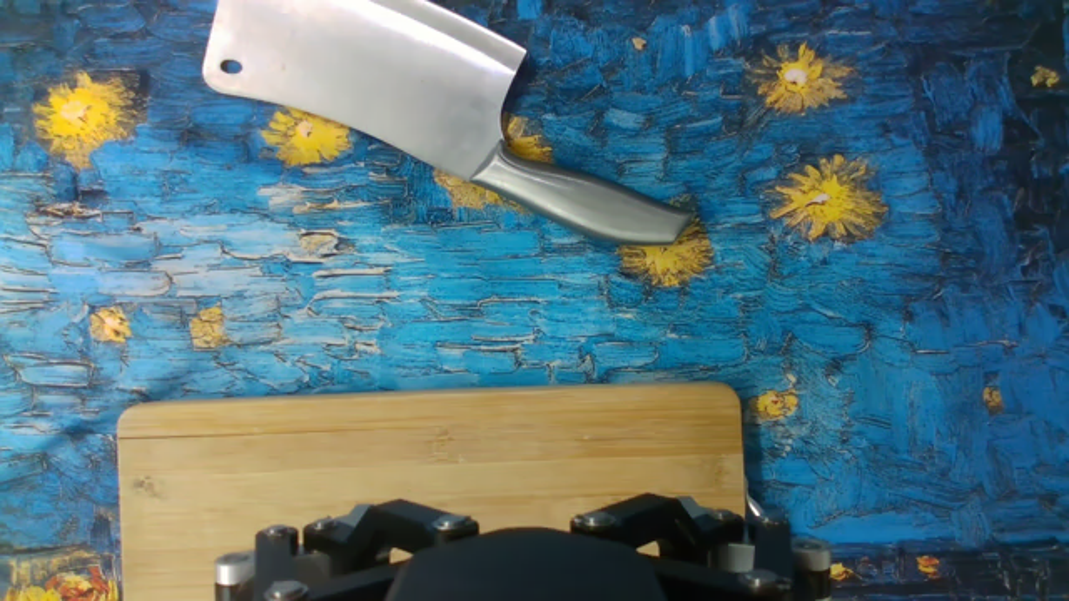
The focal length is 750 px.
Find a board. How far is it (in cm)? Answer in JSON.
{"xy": [510, 456], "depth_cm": 40.7}
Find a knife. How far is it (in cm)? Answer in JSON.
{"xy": [388, 65], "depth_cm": 41.7}
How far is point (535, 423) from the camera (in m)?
0.407
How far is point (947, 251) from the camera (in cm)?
42.7
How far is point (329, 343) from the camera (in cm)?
42.1
